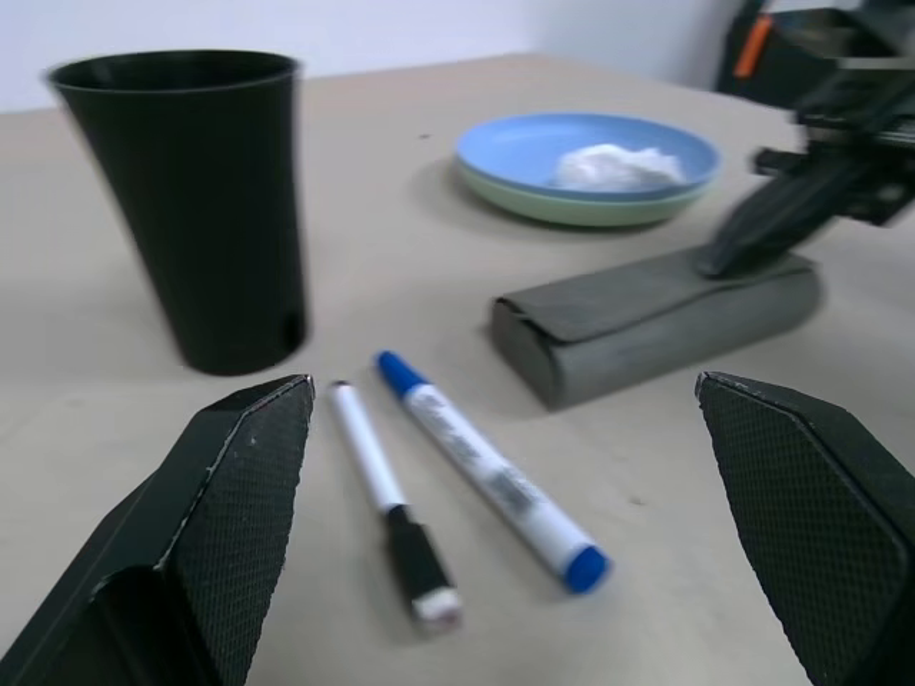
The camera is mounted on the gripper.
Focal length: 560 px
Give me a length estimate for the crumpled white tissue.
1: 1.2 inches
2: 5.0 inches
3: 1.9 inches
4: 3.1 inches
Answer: 4
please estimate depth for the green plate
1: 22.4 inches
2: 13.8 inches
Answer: 2
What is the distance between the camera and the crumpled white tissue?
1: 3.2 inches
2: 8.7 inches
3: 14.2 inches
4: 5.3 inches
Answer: 3
